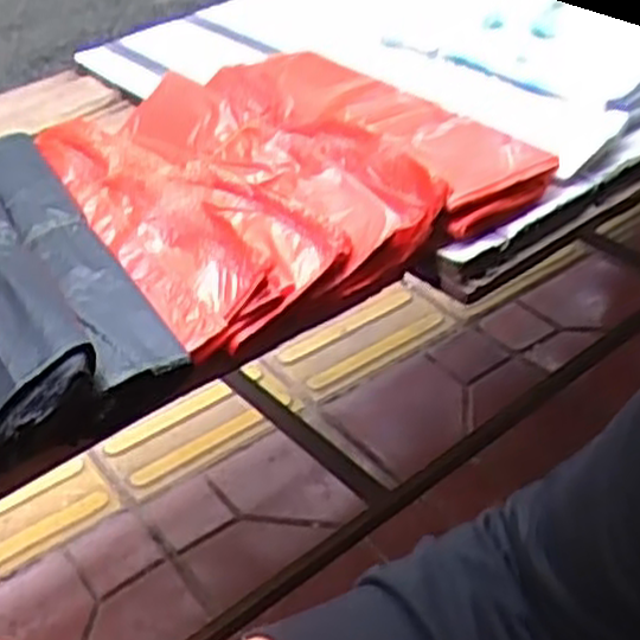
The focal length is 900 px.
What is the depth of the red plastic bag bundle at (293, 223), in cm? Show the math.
Edges: (176, 339), (556, 156)
Real size ~ 35.5 cm
Size in the image = sqrt((556 - 176)**2 + (339 - 156)**2) = 422 px
Distance = focal length * real size / size in the image = 900 * 35.5 / 422 = 75.7 cm
